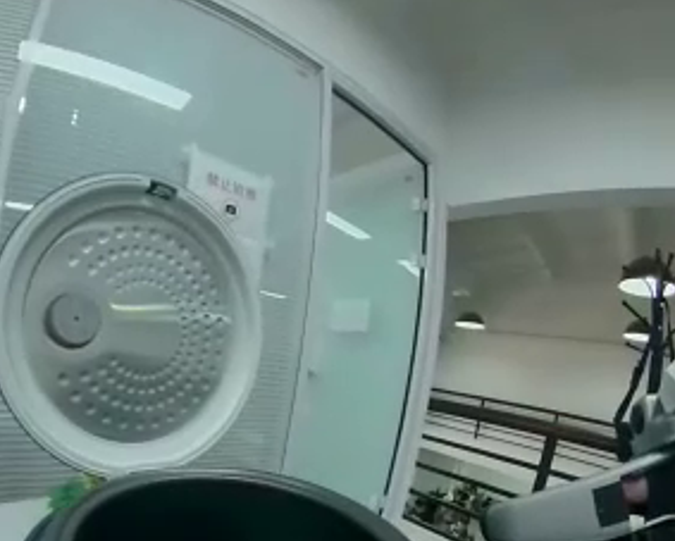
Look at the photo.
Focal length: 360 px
Input: At what distance from the camera does the surface at 399,332 appear, in cm? Leave out the unit.
Output: 208.0
Input: Tell me whether the surface at 32,268 is closer to the camera than the surface at 246,535. Reply YES or NO.
Output: YES
Input: Camera-wise, the surface at 234,177 or the surface at 139,79, which is closer?
Output: surface at 139,79
Input: depth of the surface at 132,284
Use cm. Leave out the unit.
Output: 27.9
Input: I want to know how far the surface at 156,444 is from the camera. Use cm. Leave out the unit.
Output: 26.5
Input: Distance between the surface at 132,284 and the surface at 139,79 please
Use cm. Leave out the unit.
Output: 104.2
